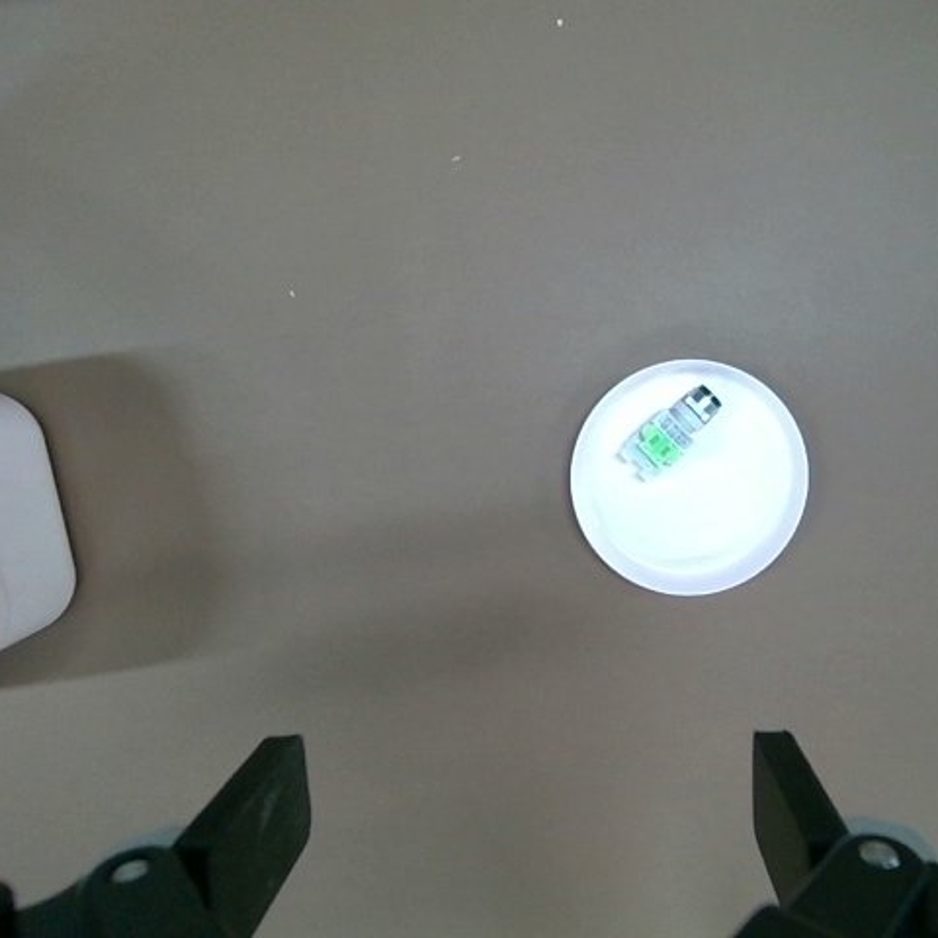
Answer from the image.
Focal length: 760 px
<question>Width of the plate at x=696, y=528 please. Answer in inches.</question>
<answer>7.3 in</answer>
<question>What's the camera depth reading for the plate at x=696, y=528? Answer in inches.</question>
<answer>23.8 in</answer>
